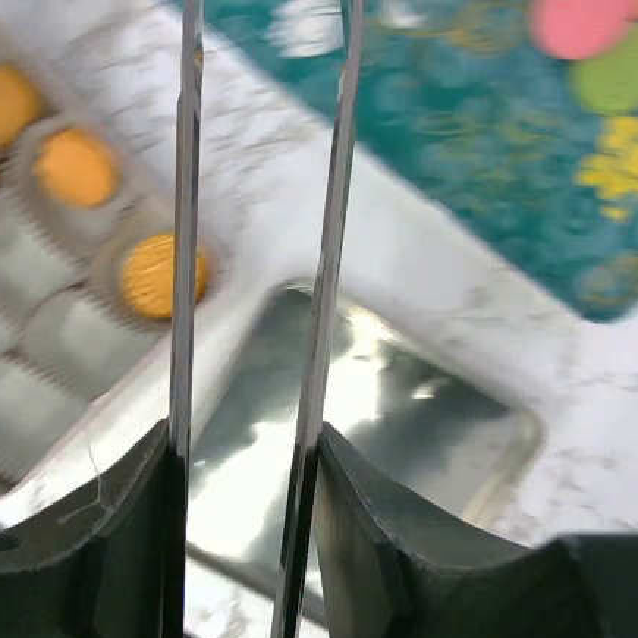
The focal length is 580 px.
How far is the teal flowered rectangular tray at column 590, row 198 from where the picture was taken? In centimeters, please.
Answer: Roughly 32.0cm
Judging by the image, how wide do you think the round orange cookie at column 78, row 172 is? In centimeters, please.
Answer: Roughly 4.3cm
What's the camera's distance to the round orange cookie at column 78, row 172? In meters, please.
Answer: Roughly 0.301m
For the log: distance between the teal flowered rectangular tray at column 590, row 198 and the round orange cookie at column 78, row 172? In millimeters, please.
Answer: Roughly 282mm
